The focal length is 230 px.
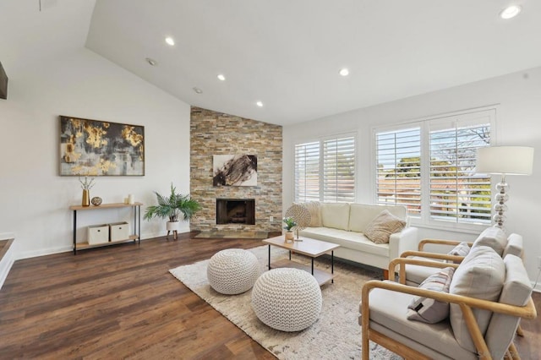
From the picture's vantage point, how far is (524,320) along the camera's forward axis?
222cm

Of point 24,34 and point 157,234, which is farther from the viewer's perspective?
point 157,234

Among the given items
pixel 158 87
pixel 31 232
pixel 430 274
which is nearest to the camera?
pixel 430 274

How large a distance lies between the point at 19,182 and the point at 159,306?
3508mm

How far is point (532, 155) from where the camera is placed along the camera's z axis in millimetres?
2479

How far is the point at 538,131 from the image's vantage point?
273 centimetres

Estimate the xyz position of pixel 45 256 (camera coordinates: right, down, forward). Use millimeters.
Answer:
(-3758, 1276, 3906)

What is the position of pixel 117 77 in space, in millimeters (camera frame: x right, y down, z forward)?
(-3089, -2068, 4715)

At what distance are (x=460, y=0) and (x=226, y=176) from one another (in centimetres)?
489

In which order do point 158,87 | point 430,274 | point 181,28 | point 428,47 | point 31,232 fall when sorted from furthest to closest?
point 158,87 > point 31,232 > point 181,28 > point 428,47 > point 430,274

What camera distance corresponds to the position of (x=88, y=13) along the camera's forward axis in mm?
3395

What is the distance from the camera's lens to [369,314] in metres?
1.55

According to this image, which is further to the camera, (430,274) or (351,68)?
(351,68)

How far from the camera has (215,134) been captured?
19.1 feet

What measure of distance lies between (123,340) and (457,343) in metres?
2.33

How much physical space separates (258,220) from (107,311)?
378cm

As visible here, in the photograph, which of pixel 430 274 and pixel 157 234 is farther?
pixel 157 234

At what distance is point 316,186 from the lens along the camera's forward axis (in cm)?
515

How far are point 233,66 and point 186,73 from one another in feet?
3.64

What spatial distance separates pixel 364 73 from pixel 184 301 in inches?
145

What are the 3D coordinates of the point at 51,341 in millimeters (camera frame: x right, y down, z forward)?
(-1768, 1305, 1888)

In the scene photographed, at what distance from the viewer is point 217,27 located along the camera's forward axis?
3084 mm

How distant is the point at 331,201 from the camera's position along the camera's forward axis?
480 centimetres
